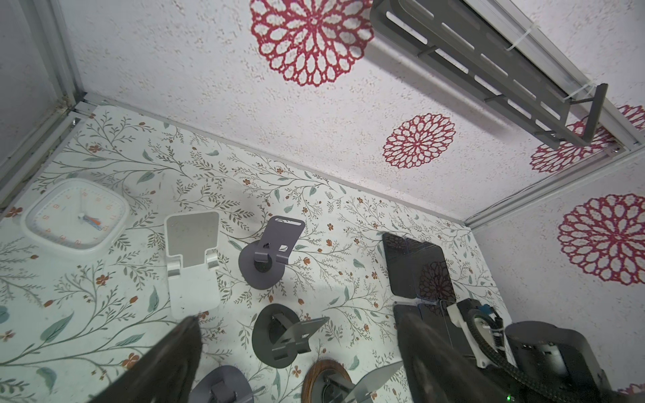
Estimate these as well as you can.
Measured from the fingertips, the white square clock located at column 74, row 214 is 36 centimeters away.
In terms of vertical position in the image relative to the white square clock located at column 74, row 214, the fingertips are further down.
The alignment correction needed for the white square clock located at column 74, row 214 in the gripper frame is 30 centimeters left and 6 centimeters down.
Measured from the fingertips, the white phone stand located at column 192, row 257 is 26 centimeters away.
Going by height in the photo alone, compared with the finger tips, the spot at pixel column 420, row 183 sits higher.
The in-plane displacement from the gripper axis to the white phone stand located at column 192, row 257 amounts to 16 centimeters left and 12 centimeters down.
